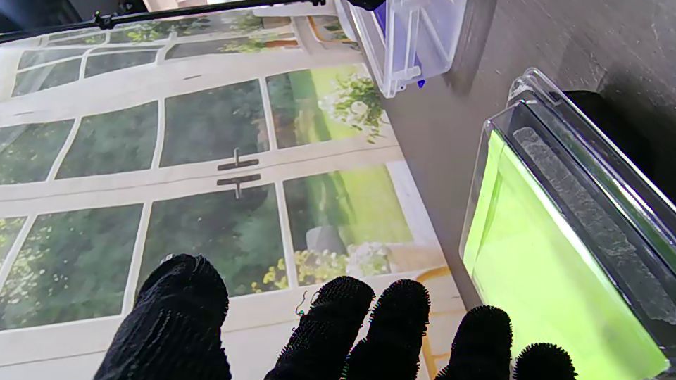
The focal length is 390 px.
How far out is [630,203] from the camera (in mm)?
141

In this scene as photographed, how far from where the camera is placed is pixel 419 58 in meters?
0.364

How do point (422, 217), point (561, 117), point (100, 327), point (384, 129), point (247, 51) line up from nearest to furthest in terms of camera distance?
point (561, 117), point (100, 327), point (422, 217), point (384, 129), point (247, 51)

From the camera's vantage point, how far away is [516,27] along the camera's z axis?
261 mm

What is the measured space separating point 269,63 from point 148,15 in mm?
432

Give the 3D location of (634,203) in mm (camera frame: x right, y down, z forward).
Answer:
(107, 5, 141)

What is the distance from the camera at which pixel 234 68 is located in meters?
0.854

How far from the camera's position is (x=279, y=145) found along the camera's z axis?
67.7 cm

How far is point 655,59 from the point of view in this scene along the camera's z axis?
0.165 meters

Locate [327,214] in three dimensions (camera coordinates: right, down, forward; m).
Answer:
(-0.015, 0.038, 0.561)

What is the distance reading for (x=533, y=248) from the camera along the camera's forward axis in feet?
0.593

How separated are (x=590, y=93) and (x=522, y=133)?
45mm

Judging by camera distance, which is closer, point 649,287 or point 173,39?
point 649,287

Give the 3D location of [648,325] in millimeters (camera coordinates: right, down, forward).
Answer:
(100, 44, 122)

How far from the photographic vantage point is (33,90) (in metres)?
0.815

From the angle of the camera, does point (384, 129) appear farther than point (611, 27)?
Yes

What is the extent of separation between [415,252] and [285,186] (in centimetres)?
22.4

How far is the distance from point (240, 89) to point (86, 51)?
43.4 cm

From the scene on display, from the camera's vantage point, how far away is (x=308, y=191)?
23.57 inches

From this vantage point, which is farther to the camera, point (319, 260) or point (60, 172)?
point (60, 172)

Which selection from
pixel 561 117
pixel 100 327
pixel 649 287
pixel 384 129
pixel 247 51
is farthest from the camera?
pixel 247 51

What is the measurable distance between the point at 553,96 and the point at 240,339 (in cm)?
39.1

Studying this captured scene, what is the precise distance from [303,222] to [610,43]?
0.421 meters
